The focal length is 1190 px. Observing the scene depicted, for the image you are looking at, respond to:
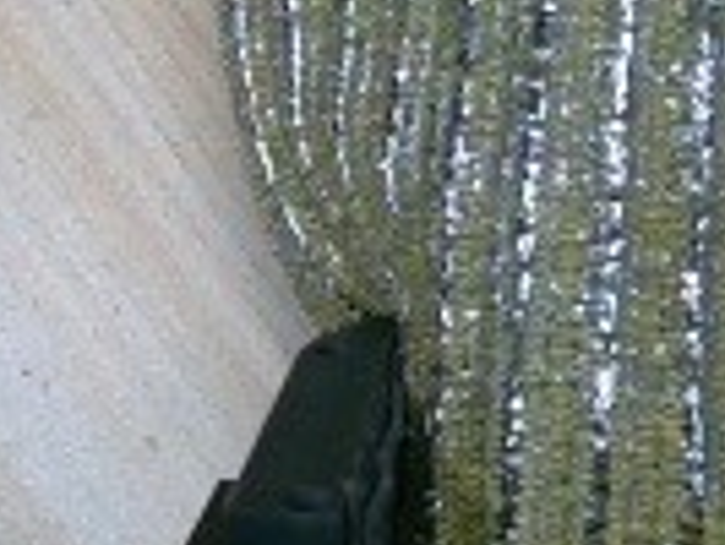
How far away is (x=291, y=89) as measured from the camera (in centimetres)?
9.8

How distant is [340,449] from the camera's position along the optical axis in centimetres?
7.7

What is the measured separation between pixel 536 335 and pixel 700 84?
21mm

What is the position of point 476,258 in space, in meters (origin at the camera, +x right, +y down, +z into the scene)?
(0.008, -0.001, 0.085)

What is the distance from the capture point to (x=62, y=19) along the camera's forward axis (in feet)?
0.43

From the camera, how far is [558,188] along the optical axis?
0.08 meters

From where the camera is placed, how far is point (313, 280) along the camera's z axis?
9.8cm

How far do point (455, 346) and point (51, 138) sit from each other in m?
0.06

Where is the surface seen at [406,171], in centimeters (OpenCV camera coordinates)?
(0.4, -0.7, 9.0)

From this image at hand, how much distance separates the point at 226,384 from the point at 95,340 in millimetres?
14

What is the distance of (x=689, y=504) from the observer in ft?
0.26

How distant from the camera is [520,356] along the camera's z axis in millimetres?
83

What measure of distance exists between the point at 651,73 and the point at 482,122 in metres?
0.01

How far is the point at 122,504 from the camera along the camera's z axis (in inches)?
4.82

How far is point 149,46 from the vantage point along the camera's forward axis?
0.428 ft

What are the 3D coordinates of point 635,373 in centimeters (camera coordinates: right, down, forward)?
(1.9, 0.7, 8.0)

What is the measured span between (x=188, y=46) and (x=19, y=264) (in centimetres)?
2.9
